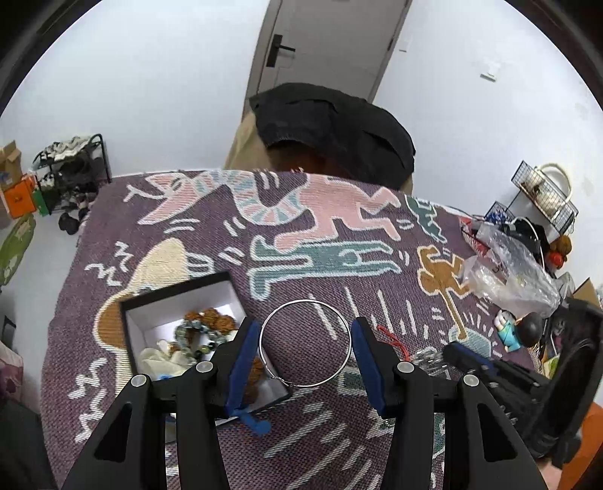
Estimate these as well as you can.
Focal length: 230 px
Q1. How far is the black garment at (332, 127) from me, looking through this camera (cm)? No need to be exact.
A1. 51

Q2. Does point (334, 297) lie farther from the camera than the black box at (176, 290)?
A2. Yes.

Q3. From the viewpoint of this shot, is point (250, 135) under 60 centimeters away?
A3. Yes.

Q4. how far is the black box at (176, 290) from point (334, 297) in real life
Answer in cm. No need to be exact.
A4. 17

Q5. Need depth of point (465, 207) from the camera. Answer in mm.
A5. 850

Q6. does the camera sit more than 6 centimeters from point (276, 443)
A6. Yes.

